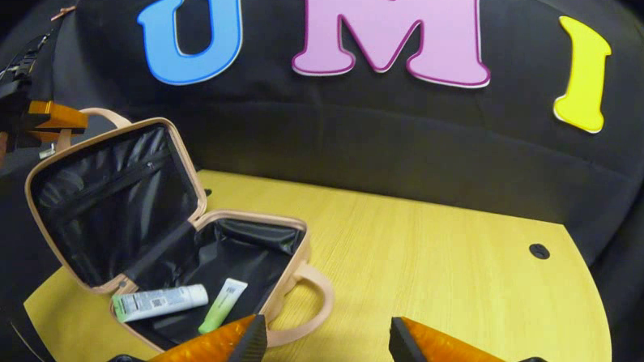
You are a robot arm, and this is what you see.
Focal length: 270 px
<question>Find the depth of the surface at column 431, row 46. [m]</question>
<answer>The depth is 0.382 m.</answer>
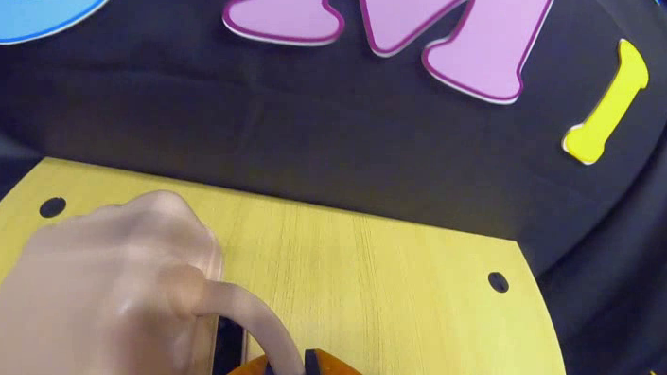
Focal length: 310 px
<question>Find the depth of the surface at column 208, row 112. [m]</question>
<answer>The depth is 0.359 m.</answer>
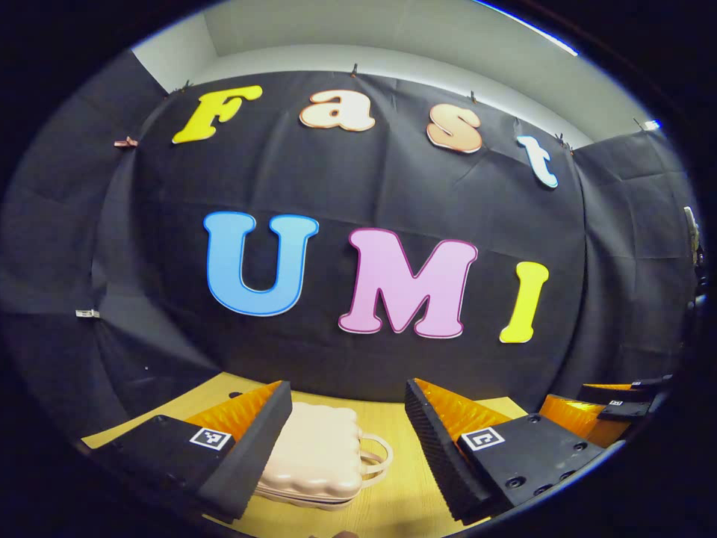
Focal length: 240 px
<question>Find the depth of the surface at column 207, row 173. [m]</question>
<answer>The depth is 0.581 m.</answer>
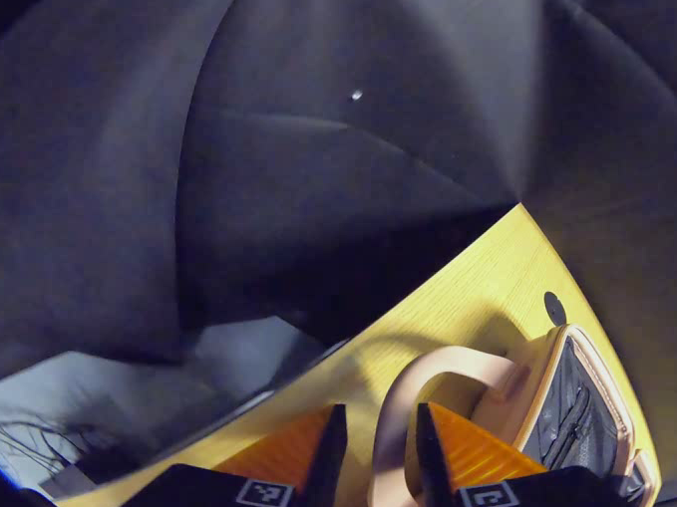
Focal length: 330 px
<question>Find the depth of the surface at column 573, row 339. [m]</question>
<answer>The depth is 0.186 m.</answer>
